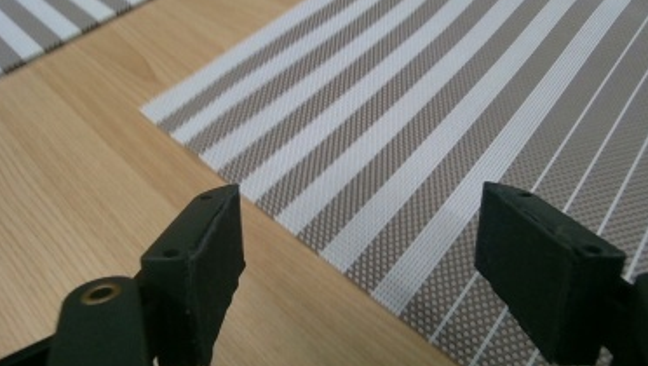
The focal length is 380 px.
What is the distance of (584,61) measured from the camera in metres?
0.188

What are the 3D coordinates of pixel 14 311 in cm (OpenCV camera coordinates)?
(-10.7, 4.4, 13.1)

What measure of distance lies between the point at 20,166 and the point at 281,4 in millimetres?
161

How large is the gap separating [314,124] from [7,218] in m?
0.132

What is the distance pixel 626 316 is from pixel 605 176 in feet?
0.362

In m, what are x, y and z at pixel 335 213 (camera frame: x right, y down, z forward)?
(0.004, 0.012, 0.147)

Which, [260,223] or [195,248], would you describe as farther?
[260,223]

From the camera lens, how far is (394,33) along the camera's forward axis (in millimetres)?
208

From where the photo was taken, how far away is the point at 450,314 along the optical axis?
123 millimetres

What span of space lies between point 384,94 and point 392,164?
42mm

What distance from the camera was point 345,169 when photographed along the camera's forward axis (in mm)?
158

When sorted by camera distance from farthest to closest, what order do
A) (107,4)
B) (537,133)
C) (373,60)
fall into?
1. (107,4)
2. (373,60)
3. (537,133)

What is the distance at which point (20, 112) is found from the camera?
0.616 ft

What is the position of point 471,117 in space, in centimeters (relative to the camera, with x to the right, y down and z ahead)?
(6.7, -3.0, 17.1)

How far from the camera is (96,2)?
0.788 ft

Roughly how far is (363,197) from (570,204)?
0.260ft

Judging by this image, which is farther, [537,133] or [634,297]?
[537,133]

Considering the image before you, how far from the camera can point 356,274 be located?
0.133 m

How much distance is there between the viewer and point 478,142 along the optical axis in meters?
0.163

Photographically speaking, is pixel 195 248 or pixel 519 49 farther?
pixel 519 49

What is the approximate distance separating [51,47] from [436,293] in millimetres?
242

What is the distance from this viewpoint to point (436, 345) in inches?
4.65

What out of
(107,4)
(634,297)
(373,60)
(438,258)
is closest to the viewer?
(634,297)
